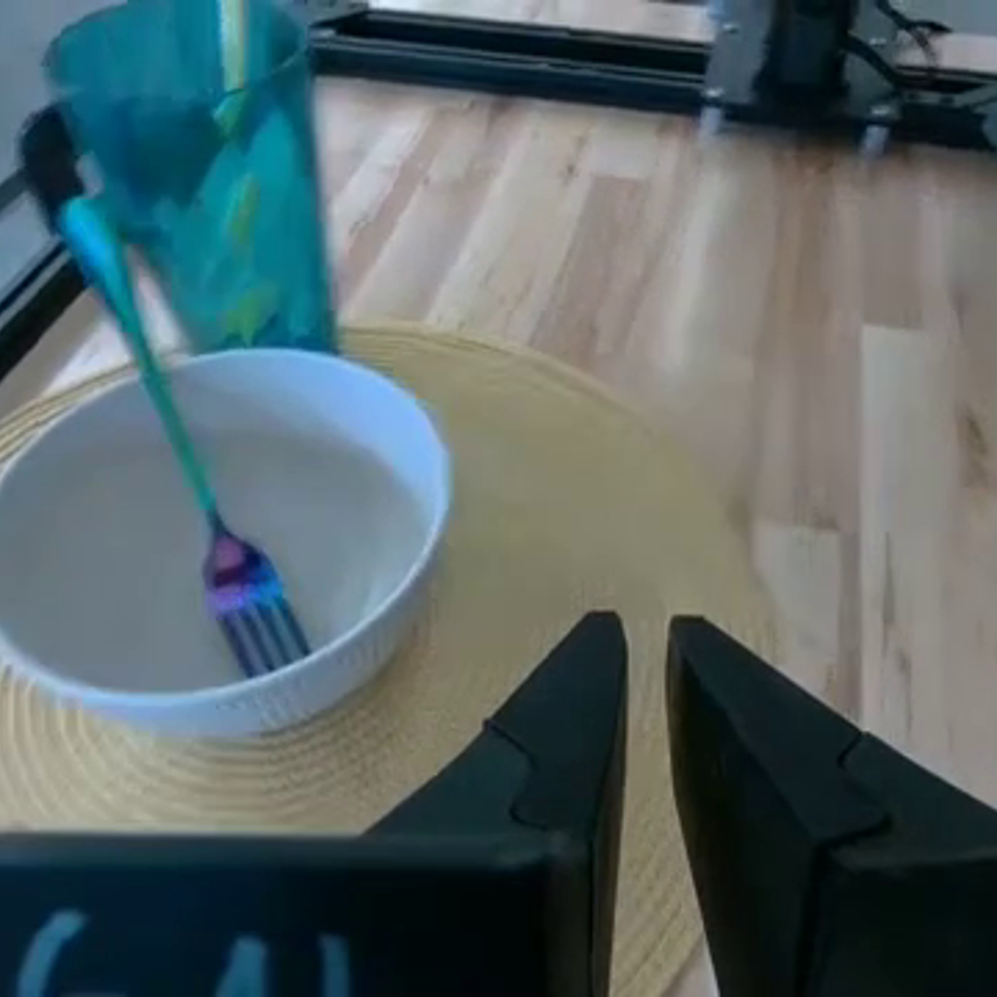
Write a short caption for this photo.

Place setting beside a robot gripper

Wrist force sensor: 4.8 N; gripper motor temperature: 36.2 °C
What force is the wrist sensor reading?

4.8 N

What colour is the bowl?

White

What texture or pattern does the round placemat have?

It has a woven texture of fine concentric rings.

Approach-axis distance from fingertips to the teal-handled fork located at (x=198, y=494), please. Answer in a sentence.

Counting only the direction the gripper points, the teal-handled fork located at (x=198, y=494) is ahead of the jaw tips by 217 millimeters.

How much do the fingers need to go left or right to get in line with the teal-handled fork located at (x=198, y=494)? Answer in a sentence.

The TCP must translate sideways to align with the teal-handled fork located at (x=198, y=494), by 152 millimeters left.

